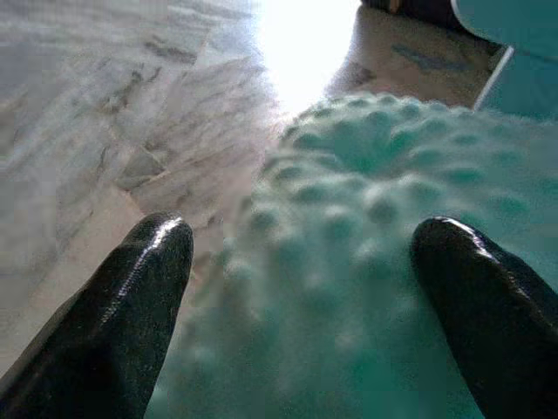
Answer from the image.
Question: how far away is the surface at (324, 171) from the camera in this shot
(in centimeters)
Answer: 13.8 centimeters

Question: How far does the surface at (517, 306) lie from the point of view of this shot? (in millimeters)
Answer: 65 millimeters

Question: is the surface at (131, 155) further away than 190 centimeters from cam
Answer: no

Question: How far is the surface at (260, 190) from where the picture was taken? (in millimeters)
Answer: 142 millimeters

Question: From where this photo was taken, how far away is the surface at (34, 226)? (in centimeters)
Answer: 62.3 centimeters

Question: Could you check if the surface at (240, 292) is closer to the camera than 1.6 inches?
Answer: no

